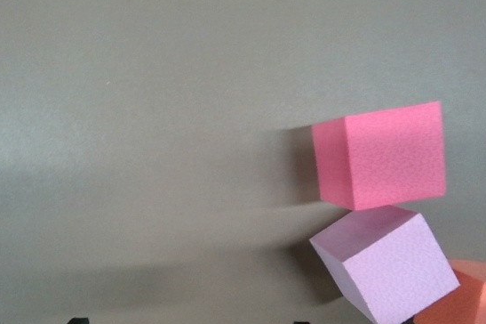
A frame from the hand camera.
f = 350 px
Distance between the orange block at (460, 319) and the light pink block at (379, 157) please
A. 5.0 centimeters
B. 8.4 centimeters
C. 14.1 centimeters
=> C
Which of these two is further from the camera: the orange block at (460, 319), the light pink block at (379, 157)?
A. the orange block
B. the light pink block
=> A
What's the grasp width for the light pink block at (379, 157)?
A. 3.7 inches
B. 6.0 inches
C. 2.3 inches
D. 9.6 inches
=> C
